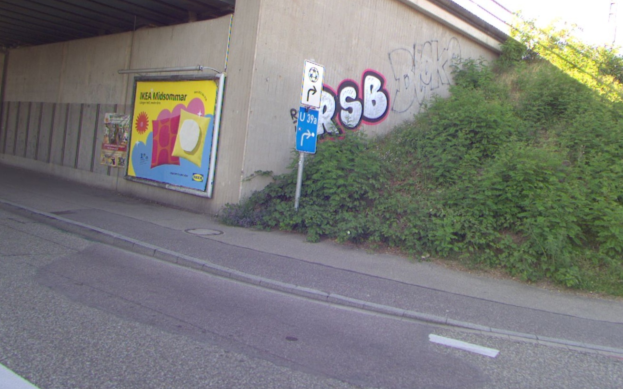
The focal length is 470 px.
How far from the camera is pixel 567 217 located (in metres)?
7.66

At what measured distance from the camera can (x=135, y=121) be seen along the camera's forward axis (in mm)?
13157

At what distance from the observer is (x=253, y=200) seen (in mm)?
10393

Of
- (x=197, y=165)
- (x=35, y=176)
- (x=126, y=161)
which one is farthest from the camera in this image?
(x=35, y=176)

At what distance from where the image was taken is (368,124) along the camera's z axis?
1273cm

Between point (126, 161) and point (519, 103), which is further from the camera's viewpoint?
point (126, 161)

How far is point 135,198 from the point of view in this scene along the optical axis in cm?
1316

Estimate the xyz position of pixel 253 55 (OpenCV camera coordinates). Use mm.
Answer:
(-1250, -2928, 10289)

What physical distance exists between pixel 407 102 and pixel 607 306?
8388 millimetres

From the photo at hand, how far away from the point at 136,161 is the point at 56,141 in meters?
5.49

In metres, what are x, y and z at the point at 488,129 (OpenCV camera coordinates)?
(4.11, -1.46, 10.53)

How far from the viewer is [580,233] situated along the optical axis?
25.0 feet

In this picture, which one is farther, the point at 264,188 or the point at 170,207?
the point at 170,207

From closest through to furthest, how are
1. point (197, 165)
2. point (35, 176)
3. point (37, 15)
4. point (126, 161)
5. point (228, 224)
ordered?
point (228, 224) < point (197, 165) < point (126, 161) < point (37, 15) < point (35, 176)

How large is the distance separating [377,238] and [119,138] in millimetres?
8972

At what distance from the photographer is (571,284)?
6.75m

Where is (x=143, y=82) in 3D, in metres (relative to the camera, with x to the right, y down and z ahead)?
(-4.49, -2.89, 12.98)

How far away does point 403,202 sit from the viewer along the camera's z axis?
903cm

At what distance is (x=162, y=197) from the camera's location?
40.6 feet

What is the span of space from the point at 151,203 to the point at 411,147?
6.73 m

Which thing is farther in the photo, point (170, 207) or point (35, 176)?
point (35, 176)

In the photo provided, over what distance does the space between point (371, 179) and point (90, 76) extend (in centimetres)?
988

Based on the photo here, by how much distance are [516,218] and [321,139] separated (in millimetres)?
5111
